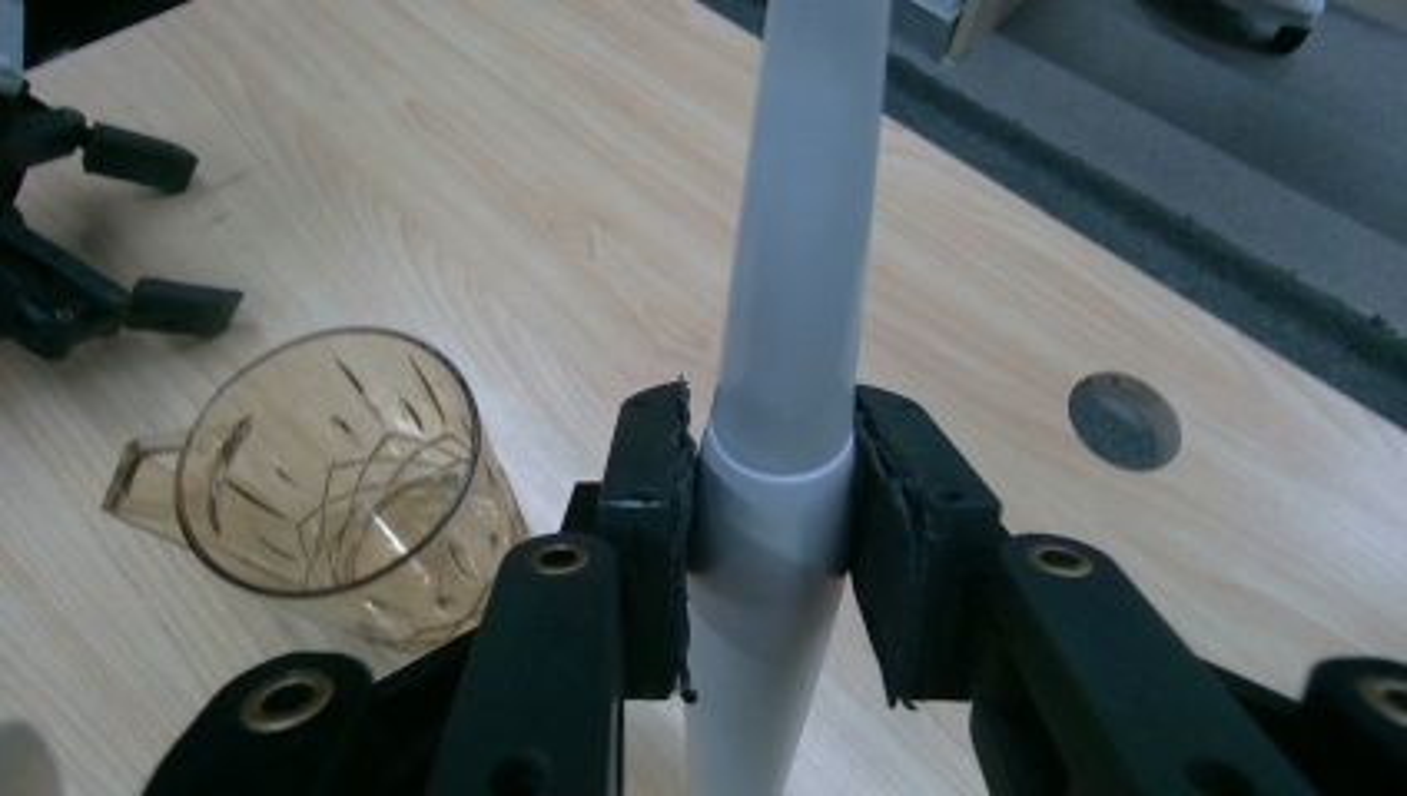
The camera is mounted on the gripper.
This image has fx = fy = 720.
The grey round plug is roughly 1.9 inches across.
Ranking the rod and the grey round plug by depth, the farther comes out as the grey round plug.
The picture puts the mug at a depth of 9.7 inches.
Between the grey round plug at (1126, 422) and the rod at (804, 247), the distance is 12.4 inches.
